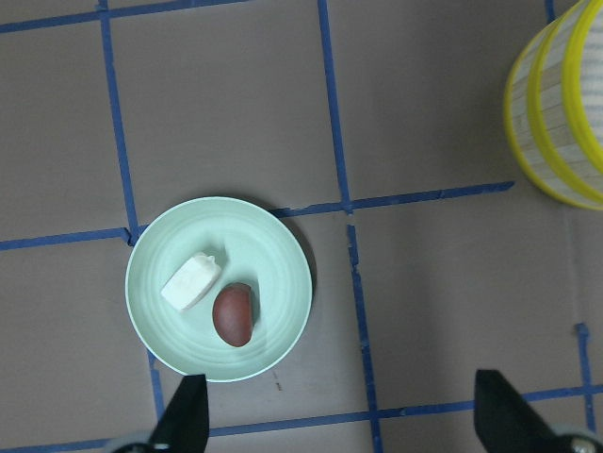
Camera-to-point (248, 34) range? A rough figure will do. 0.47 meters
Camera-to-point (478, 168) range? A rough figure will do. 0.48 meters
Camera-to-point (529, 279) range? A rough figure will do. 0.49 meters
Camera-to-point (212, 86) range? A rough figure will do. 0.48 meters
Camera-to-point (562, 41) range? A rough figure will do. 0.36 meters
